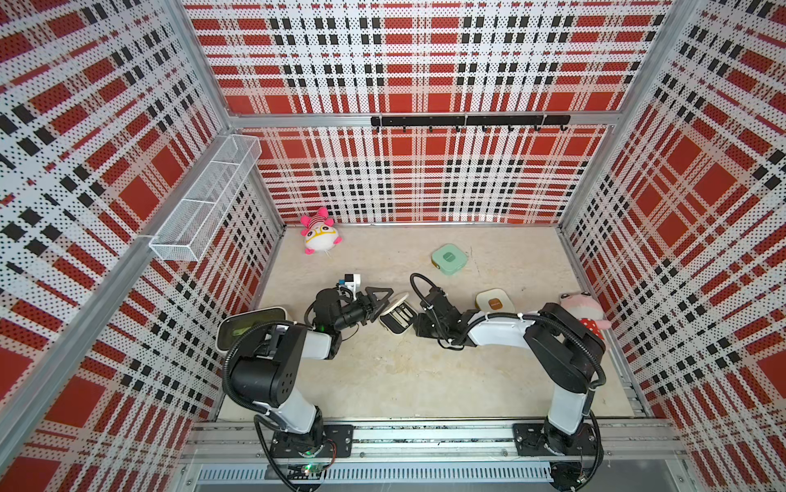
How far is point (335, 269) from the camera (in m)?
1.102
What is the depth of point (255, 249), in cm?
110.2
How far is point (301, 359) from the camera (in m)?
0.525
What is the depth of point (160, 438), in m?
0.675
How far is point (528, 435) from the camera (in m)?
0.752
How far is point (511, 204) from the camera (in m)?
1.224
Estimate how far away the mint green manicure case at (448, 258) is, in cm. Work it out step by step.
Edge pixels: (436, 246), (460, 269)
Real size ≈ 12.9 cm
Size in pixels = √((460 - 436)² + (269 - 246)²) = 33 px
Focal length ≈ 300 px
Distance from the camera = focal length · real size / size in pixels = 300 · 12.9 / 33 = 117.3 cm
